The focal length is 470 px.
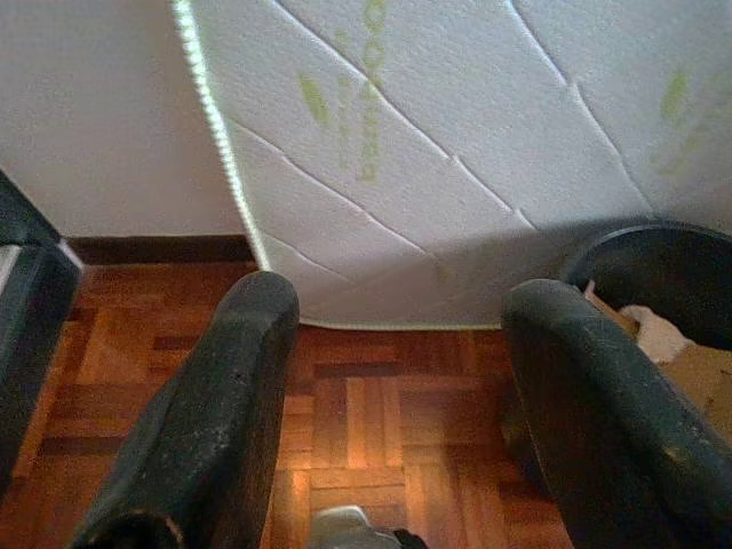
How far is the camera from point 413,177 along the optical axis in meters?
0.426

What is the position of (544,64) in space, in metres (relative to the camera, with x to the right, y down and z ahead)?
(0.124, -0.147, 0.327)

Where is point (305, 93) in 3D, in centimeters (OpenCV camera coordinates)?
(-4.7, -13.2, 34.0)

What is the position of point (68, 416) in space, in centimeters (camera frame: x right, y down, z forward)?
(-43.3, 20.7, 66.2)

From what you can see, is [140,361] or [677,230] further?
[140,361]

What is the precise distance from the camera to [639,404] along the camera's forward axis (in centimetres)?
6.0

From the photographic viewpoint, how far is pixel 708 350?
0.534m

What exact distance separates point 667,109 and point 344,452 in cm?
54.3

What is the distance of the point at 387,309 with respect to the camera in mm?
666

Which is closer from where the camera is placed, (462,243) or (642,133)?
(642,133)

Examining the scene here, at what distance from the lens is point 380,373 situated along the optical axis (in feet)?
2.291

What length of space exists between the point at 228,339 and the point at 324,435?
0.627 metres

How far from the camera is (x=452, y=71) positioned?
1.080 feet

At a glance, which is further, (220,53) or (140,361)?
(140,361)

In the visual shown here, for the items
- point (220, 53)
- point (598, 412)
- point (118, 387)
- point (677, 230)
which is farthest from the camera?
point (118, 387)

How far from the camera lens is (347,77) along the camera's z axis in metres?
0.329

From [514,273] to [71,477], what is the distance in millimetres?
643

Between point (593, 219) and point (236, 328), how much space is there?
497mm

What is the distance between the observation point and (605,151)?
40.5cm

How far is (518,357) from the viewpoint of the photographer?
0.324 feet

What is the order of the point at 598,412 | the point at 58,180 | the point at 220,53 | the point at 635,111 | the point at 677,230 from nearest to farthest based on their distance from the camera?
1. the point at 598,412
2. the point at 220,53
3. the point at 635,111
4. the point at 677,230
5. the point at 58,180

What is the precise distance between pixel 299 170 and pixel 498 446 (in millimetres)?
473

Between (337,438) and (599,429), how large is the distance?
2.065ft
